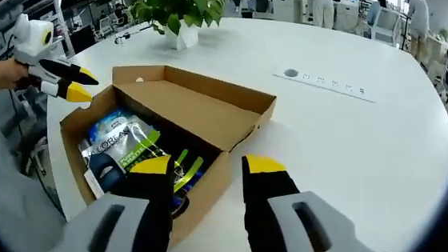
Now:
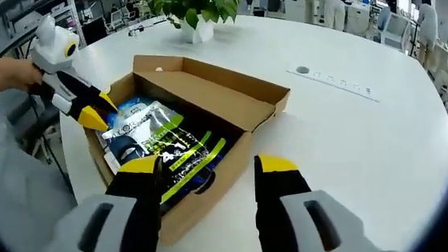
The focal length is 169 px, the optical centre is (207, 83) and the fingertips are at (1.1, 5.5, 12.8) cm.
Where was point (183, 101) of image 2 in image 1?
[159, 116]
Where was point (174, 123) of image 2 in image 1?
[151, 140]
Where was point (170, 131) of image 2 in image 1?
[148, 148]
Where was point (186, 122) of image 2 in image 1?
[162, 139]
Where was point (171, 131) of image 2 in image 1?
[148, 148]
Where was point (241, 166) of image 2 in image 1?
[222, 184]
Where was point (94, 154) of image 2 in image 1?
[75, 172]
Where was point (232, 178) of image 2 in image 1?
[213, 197]
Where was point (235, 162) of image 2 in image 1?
[214, 180]
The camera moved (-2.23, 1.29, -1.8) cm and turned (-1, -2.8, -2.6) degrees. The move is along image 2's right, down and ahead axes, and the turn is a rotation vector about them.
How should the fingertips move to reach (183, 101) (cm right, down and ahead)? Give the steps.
Same point in image 1: (159, 116)
Lens distortion: too large to triangulate
Depth ≈ 24.7 cm
Right of the camera = (x - centre x) · depth / focal length = (183 - 207) · 24.7 / 169 = -3.5 cm
Down from the camera = (y - centre y) · depth / focal length = (101 - 83) · 24.7 / 169 = 2.6 cm
Offset = (right, down, depth) - fingertips = (-3.5, 2.6, 24.7) - (1.1, 5.5, 12.8) = (-4.6, -2.9, 11.9) cm
If I closed now, would that point be between the fingertips? no
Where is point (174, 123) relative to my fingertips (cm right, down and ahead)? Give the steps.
Same point in image 1: (151, 140)
Lens distortion: too large to triangulate
Depth ≈ 23.8 cm
Right of the camera ≈ -4.7 cm
Down from the camera ≈ 5.8 cm
Offset = (right, down, depth) - fingertips = (-4.7, 5.8, 23.8) - (1.1, 5.5, 12.8) = (-5.8, 0.3, 11.0) cm
If I closed now, would that point be between the fingertips? no
